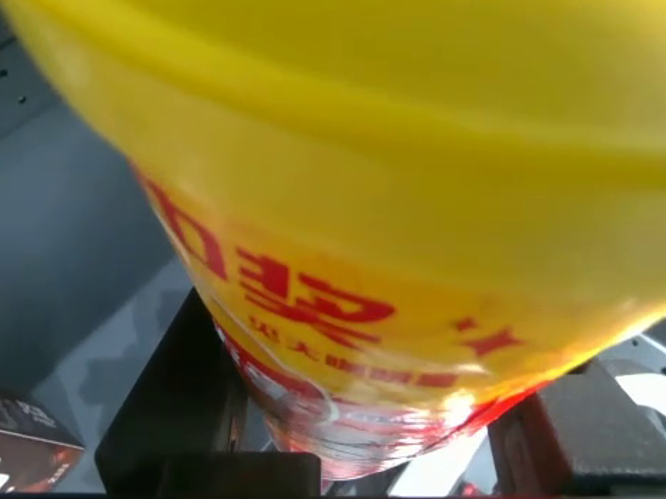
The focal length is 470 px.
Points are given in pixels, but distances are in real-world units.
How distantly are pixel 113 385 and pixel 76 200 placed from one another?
5.17 inches

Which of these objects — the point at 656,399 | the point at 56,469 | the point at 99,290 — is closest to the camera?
the point at 56,469

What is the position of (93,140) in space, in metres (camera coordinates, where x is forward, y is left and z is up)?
(0.333, 0.173, 0.079)

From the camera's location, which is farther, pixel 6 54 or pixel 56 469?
pixel 6 54

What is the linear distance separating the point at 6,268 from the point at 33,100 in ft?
0.430

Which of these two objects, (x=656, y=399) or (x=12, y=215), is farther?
(x=656, y=399)

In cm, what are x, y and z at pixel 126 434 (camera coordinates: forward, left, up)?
(6.6, 3.0, -2.7)

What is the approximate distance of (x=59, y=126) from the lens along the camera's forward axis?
33.8cm

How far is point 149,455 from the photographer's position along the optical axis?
0.064 metres

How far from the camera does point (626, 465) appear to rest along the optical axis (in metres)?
0.063

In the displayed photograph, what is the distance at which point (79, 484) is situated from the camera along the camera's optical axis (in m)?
0.233

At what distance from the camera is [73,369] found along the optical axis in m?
0.259

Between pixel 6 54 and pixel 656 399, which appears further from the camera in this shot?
pixel 656 399

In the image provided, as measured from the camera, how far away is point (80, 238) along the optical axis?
0.975 feet

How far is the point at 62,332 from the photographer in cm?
26.8

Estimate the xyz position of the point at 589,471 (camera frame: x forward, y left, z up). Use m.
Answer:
(0.061, -0.033, -0.029)

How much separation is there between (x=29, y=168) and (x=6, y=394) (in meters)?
0.173

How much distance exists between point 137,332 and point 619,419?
25.8cm

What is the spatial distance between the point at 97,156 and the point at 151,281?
0.110 m

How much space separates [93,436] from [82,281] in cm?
9.4

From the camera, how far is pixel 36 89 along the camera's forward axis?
331mm

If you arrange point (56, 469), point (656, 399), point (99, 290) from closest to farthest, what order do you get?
point (56, 469) → point (99, 290) → point (656, 399)

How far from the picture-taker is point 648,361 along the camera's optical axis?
1.393ft
